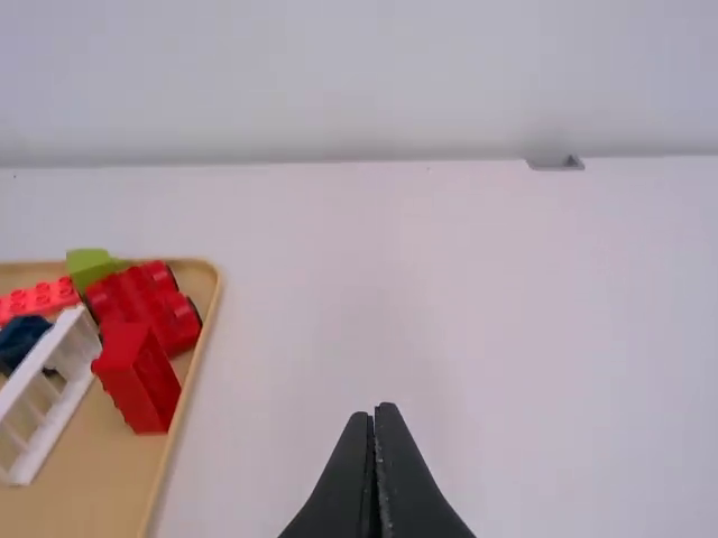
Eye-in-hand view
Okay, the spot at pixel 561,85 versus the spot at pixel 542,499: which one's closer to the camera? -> the spot at pixel 542,499
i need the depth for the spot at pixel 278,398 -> 280 millimeters
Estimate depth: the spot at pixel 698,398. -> 279 millimeters
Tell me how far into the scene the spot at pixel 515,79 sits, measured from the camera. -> 505 millimeters
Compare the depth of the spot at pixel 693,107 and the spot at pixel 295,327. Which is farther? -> the spot at pixel 693,107
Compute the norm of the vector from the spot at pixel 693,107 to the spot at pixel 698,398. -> 425 millimeters
